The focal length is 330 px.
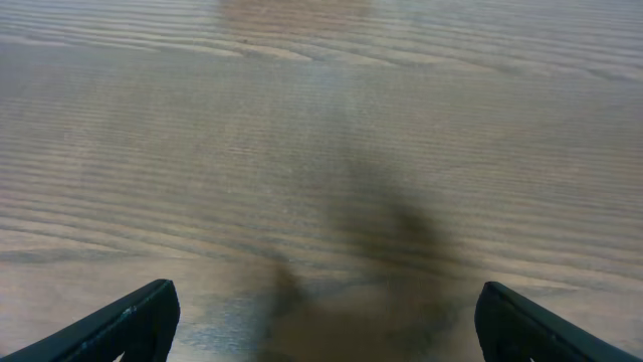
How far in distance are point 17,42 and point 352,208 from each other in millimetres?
334

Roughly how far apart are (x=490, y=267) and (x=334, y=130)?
136 mm

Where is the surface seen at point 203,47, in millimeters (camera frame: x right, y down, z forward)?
(-107, -119, 288)

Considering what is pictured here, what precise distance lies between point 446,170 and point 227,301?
0.161m

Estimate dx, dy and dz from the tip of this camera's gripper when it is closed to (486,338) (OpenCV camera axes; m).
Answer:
(0.046, 0.010, -0.005)

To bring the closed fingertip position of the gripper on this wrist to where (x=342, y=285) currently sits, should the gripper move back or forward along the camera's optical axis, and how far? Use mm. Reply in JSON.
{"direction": "forward", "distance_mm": 88}

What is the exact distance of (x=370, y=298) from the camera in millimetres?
180

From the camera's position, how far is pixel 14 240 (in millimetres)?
195

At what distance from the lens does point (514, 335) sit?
0.077m

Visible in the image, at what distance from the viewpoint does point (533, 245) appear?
7.69 inches

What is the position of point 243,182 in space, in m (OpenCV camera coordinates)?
(-0.053, 0.000, 0.217)

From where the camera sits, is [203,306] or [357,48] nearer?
[203,306]

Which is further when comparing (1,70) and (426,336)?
(1,70)

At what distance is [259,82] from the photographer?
0.265 m

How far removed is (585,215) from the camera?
206 mm

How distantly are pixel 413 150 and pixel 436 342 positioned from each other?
0.123 m

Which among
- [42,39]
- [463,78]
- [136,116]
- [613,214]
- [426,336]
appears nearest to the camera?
[426,336]

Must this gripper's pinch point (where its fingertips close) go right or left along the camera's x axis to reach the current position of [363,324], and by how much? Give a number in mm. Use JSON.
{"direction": "right", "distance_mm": 22}

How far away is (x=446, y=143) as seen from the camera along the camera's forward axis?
23.5 cm

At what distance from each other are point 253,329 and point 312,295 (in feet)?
0.117

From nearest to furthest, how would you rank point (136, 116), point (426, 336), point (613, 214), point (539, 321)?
point (539, 321) < point (426, 336) < point (613, 214) < point (136, 116)

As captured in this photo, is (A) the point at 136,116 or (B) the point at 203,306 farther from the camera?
(A) the point at 136,116

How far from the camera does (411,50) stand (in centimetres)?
28.8

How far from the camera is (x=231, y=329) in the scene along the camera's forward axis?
171 millimetres

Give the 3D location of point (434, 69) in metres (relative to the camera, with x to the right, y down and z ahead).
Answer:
(0.094, -0.095, 0.276)

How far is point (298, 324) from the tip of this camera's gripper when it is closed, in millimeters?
89

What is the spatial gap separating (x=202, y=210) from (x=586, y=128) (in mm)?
283
